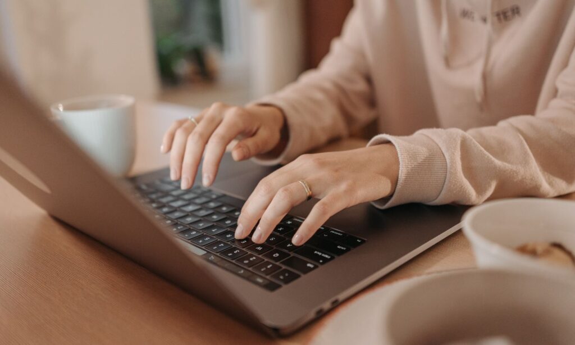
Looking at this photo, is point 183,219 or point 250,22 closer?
point 183,219

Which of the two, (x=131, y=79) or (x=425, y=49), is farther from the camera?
(x=131, y=79)

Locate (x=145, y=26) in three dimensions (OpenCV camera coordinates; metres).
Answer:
(-0.69, -0.71, 2.48)

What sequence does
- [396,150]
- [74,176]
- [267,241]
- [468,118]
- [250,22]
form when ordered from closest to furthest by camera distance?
[74,176] → [267,241] → [396,150] → [468,118] → [250,22]

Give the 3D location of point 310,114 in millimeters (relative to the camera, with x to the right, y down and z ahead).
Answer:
(41, -100, 894)

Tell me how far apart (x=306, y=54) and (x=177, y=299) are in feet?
9.61

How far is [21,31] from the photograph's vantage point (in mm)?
2037

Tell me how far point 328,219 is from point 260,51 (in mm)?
2548

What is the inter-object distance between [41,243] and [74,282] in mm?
121

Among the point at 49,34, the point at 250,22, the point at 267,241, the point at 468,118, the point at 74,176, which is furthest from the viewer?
the point at 250,22

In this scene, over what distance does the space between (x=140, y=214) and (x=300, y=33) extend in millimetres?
2965

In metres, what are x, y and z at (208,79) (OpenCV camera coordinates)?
(-0.47, -0.56, 3.06)

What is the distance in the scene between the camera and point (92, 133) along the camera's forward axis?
2.43 feet

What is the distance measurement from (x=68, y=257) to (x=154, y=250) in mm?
174

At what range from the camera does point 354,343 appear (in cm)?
35

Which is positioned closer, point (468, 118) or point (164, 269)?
point (164, 269)

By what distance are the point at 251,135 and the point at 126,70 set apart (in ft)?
6.01

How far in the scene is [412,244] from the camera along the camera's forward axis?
492 millimetres

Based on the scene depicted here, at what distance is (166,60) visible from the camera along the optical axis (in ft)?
9.27

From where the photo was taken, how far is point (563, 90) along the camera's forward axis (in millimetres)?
739

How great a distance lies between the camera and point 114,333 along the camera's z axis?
389 millimetres

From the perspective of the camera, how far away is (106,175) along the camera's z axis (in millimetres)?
329

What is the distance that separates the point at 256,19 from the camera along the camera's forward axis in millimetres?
2947
